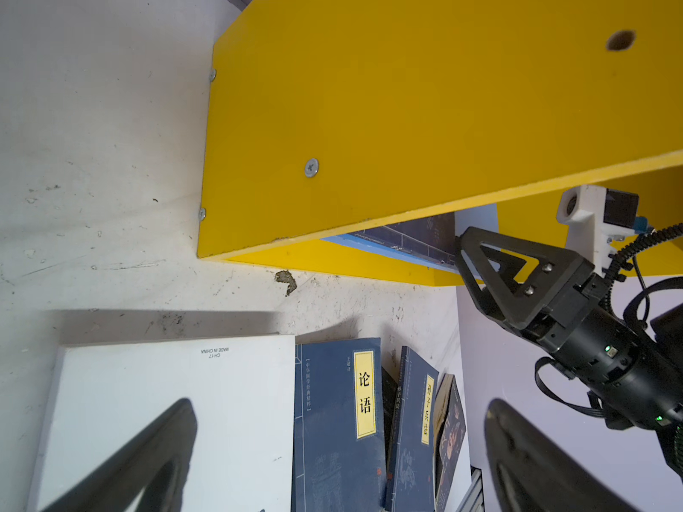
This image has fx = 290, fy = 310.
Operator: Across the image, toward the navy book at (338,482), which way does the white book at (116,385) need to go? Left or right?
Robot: Right
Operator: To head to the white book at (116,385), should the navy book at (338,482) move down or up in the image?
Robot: Up
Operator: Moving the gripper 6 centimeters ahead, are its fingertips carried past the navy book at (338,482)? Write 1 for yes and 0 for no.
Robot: 0
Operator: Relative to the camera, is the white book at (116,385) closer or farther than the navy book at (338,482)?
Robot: Closer
